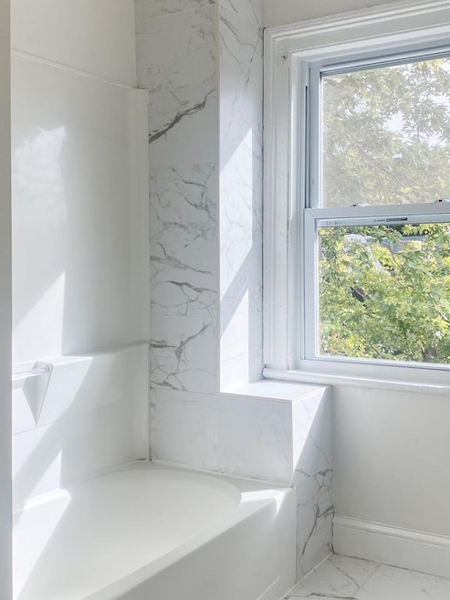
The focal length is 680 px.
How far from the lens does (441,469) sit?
259 cm

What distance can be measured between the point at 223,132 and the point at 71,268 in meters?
0.79

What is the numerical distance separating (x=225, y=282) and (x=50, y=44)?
3.59ft

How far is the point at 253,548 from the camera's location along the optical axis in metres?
2.28

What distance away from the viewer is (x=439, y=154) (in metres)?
2.61

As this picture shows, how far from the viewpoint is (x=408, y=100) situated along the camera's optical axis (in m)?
2.67

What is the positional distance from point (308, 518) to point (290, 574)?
22 centimetres

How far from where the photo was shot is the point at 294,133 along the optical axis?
114 inches

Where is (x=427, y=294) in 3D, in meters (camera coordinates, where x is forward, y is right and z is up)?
(2.66, 0.80, 0.02)

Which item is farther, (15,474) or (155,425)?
(155,425)

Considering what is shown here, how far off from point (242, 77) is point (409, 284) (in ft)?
3.58

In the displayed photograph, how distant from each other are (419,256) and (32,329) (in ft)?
4.92

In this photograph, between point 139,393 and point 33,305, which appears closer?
point 33,305

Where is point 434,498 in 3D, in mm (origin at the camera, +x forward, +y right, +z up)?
(2605, 811, -765)

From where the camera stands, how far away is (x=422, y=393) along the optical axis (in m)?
2.59

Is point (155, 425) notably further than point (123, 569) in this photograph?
Yes

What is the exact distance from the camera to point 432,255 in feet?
8.68

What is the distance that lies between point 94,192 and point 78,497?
45.2 inches

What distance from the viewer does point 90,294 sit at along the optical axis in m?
2.67

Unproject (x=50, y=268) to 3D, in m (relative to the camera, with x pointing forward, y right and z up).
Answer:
(2.49, -0.63, 0.11)

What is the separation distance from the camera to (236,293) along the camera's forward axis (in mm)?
2793
